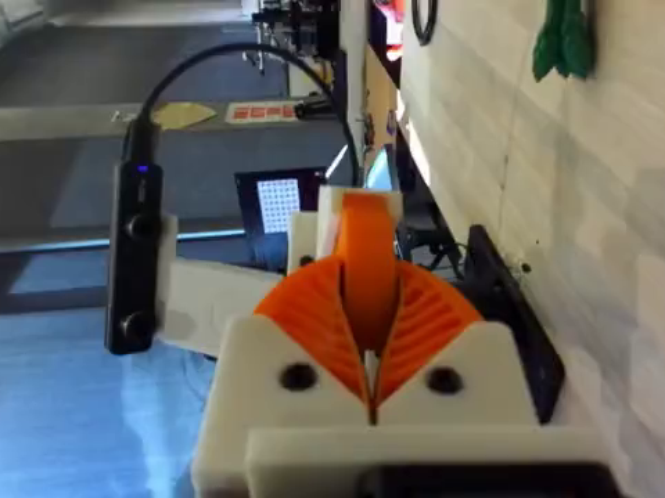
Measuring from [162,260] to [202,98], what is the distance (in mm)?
5359

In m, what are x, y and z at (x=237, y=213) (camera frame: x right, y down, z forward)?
(-0.624, -0.235, 3.389)

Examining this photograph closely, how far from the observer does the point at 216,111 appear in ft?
11.118

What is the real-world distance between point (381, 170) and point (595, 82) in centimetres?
64.8

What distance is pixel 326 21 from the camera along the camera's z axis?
3.367 metres

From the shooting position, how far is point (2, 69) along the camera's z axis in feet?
18.458

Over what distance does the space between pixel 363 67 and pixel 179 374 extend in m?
1.808

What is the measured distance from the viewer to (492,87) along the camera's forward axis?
462 millimetres

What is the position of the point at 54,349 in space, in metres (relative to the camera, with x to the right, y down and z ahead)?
(-1.507, 0.546, 2.849)

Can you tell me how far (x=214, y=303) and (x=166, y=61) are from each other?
628.8cm

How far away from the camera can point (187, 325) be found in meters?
0.332

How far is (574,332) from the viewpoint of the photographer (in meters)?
0.347

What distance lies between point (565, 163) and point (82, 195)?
3.489 meters

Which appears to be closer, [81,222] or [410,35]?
[410,35]

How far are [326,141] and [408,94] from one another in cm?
243.7

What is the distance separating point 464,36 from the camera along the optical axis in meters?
0.526

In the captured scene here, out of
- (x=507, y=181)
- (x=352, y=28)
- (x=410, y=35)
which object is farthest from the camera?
(x=352, y=28)

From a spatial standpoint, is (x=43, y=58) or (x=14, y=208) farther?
(x=43, y=58)

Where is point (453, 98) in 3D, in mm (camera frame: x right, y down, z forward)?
(140, -174, 578)

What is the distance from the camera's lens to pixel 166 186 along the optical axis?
3256 millimetres

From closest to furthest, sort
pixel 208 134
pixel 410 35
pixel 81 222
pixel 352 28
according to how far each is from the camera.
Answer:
1. pixel 410 35
2. pixel 352 28
3. pixel 208 134
4. pixel 81 222

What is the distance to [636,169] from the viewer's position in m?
0.268
